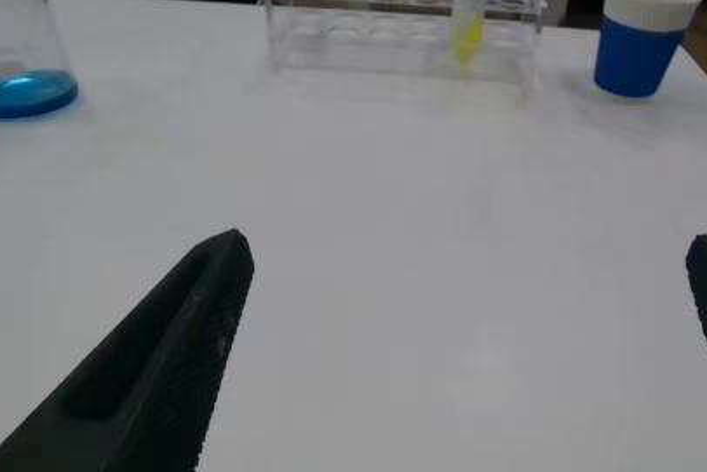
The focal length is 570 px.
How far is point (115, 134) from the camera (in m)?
0.418
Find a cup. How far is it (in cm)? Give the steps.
Pixel: (650, 6)
Edge pixels: (601, 32), (679, 42)
Span in pixels = √((679 - 601)² + (42 - 32)²) = 79 px
Actual span ≈ 6.5 cm
Distance = focal length · actual span / span in pixels = 570 · 6.5 / 79 = 46.9 cm
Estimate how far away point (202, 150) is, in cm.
41.0
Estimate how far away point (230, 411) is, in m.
0.255
